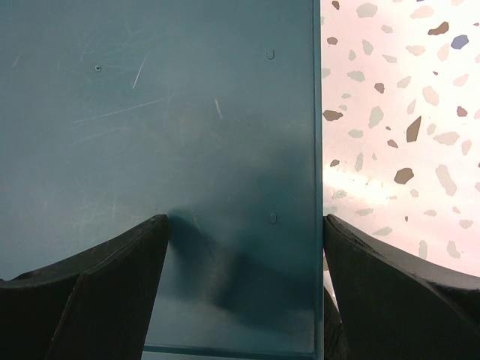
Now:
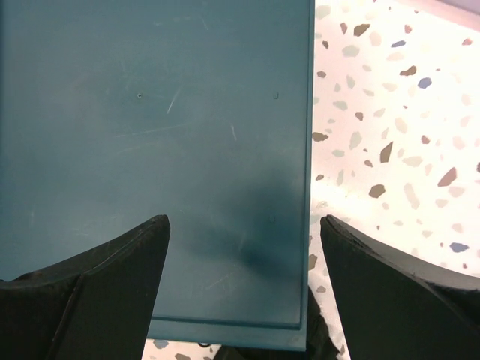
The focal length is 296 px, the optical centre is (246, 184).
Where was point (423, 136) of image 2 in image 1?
[459, 108]
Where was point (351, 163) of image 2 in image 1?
[371, 145]
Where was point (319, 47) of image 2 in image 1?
[327, 8]
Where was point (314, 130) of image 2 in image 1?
[325, 108]
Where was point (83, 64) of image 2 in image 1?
[27, 33]
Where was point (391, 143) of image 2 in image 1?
[419, 118]
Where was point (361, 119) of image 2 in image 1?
[381, 91]
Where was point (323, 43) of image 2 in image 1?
[333, 3]
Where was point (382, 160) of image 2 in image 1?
[408, 139]
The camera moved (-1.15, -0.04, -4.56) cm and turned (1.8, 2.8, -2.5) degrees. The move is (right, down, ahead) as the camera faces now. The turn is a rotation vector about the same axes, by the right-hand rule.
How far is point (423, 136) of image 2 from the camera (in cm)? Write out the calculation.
Match in image 1: (459, 108)
Lens distortion: small
With the camera's turn undone = (459, 108) rotated by (-1.8, -2.8, 2.5) degrees = (439, 129)
Parallax in x = 439 − 423 = 16 px
Pixels from centre = 439 − 246 = 193 px
Depth = (focal length × move right − pixels from centre × move ahead) ÷ parallax = (296 × (-1.15) − 193 × (-4.56)) ÷ 16 = (-340.4 − (-880.08)) ÷ 16 = 539.68 ÷ 16 = 33.7 cm
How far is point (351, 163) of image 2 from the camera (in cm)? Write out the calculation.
Match in image 1: (371, 145)
Lens distortion: small
With the camera's turn undone = (371, 145) rotated by (-1.8, -2.8, 2.5) degrees = (355, 160)
Parallax in x = 355 − 351 = 4 px, too small to triangulate
Depth by eye ≈ 34.1 cm
